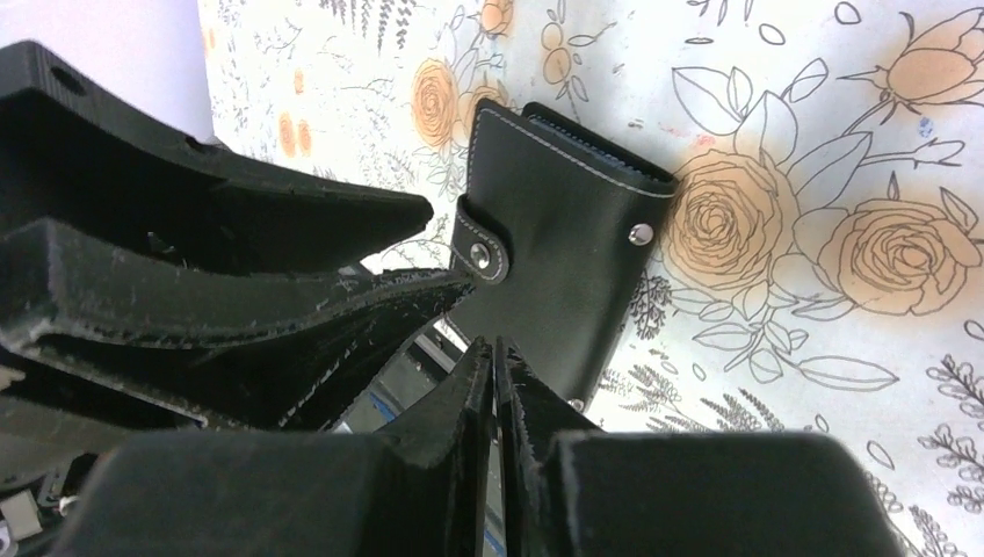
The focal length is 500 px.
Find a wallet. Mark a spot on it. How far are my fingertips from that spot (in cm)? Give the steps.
Where the fingertips would meet: pixel (494, 346), depth ≈ 14.9 cm
Wallet: pixel (562, 209), depth ≈ 15.9 cm
Ahead = object depth - fingertip depth = 15.9 - 14.9 = 1.0 cm
Right of the fingertips ≈ 2.2 cm
Down from the fingertips ≈ -4.2 cm
Distance = sqrt(ahead^2 + right^2 + down^2) = sqrt(1.0^2 + 2.2^2 + (-4.2)^2) = 4.8 cm
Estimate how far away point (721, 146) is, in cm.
13.4
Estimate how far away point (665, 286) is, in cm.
15.6
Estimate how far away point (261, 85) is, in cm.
42.0
